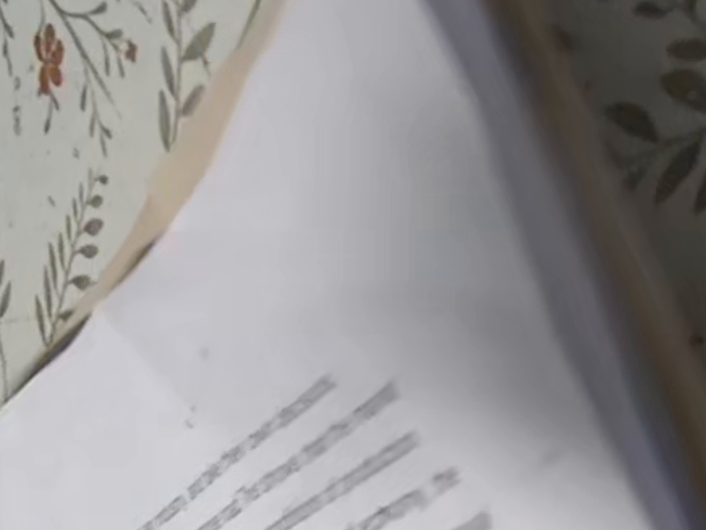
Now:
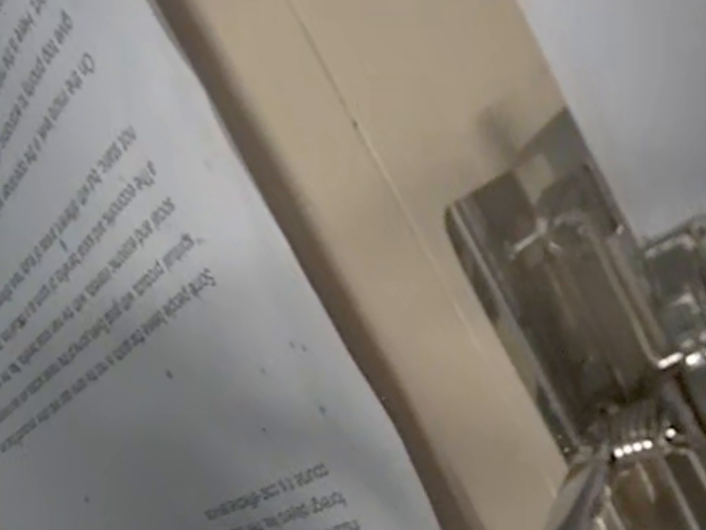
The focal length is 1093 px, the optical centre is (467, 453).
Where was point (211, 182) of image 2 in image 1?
out of view
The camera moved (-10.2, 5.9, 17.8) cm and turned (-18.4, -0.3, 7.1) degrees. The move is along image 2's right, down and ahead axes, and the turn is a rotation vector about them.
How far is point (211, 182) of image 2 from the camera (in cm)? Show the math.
Match in image 1: out of view, so can't triangulate
Depth ≈ 17.5 cm
